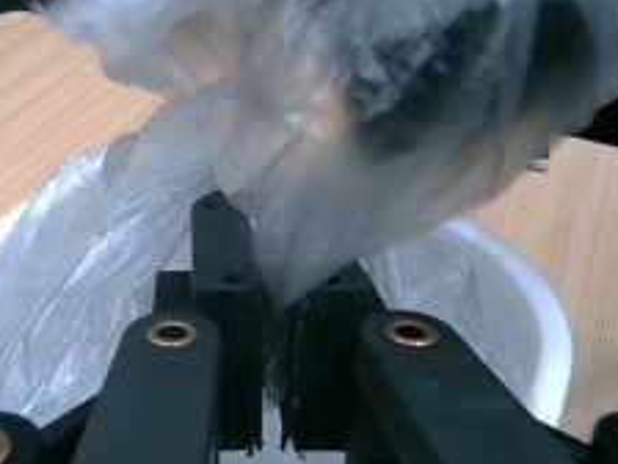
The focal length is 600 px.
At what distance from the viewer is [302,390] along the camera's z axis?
0.088m

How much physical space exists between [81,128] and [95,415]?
422mm

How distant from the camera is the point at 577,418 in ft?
0.983

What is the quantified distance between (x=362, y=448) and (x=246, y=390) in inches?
0.68

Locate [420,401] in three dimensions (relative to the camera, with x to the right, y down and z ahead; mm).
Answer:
(12, 18, 67)

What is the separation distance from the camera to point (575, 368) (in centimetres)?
32.0

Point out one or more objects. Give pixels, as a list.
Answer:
- clear plastic bag (78,274)

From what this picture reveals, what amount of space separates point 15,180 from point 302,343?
1.207 ft

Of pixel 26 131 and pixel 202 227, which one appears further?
pixel 26 131

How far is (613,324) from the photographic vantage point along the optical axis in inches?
13.49

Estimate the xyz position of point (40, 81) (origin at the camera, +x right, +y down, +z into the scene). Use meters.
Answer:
(-0.232, -0.130, 0.486)

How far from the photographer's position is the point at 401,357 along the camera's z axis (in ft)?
0.246

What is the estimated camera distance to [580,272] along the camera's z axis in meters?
0.370

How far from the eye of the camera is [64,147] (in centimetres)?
42.0

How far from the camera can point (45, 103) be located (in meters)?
0.461

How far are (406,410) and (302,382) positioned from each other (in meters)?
0.024

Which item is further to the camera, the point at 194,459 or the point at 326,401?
the point at 326,401

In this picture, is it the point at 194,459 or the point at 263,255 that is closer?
the point at 194,459
